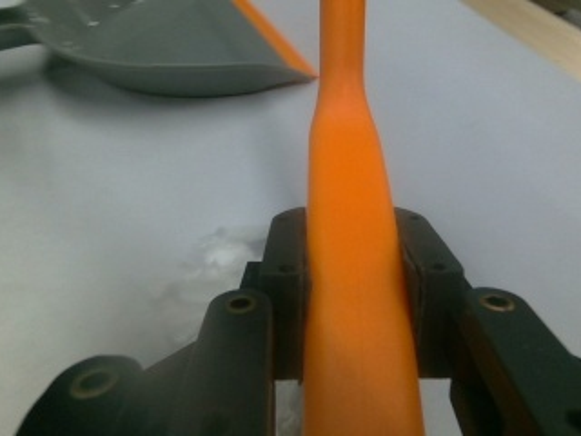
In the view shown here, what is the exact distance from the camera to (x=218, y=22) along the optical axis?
0.966 feet

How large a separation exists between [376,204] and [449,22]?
27.5 cm

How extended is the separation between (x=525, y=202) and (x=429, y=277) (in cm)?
14.4

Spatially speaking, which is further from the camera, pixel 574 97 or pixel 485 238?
pixel 574 97

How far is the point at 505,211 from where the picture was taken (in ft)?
0.599

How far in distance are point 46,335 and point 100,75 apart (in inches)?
6.10

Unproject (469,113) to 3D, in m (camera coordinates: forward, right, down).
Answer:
(0.229, 0.107, -0.062)

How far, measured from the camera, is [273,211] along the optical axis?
18.7 centimetres

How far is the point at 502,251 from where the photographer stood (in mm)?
169

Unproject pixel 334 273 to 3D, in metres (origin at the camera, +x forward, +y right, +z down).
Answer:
(0.083, 0.010, 0.012)

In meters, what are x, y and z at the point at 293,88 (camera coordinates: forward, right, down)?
(0.248, 0.002, -0.082)

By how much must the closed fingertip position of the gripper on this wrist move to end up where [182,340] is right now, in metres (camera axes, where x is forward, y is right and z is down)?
(0.038, -0.055, 0.039)

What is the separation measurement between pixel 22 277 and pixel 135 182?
0.063m

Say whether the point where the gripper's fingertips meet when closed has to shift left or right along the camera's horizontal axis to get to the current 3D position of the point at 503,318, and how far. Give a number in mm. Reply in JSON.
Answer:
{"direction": "right", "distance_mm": 20}

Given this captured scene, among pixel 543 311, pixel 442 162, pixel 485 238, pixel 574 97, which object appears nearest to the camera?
pixel 543 311

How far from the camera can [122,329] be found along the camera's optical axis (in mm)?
154

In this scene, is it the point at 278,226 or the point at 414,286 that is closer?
the point at 414,286

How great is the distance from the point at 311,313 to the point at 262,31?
0.251m

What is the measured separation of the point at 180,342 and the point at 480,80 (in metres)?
0.235

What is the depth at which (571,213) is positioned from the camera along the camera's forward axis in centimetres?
18.0

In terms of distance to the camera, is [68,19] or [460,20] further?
[460,20]

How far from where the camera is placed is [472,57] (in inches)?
10.49

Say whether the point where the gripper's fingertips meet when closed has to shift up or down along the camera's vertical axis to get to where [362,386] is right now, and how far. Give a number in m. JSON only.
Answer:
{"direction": "down", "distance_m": 0.023}

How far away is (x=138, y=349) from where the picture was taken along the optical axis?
14.8 cm

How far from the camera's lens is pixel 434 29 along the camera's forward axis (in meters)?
0.291

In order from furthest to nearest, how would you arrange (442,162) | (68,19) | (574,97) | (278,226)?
(68,19)
(574,97)
(442,162)
(278,226)

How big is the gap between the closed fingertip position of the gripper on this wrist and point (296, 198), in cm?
8.2
